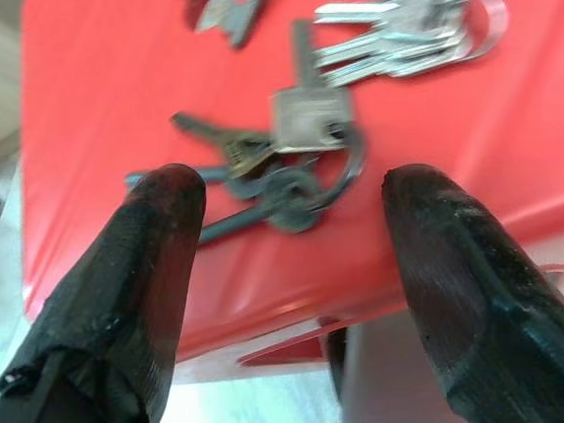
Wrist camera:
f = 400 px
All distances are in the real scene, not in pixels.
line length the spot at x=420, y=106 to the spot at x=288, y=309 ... 0.065 meters
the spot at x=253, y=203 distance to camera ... 0.115 meters
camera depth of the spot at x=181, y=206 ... 0.081 meters
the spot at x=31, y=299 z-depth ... 0.165 meters
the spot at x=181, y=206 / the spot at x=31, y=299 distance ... 0.123 meters
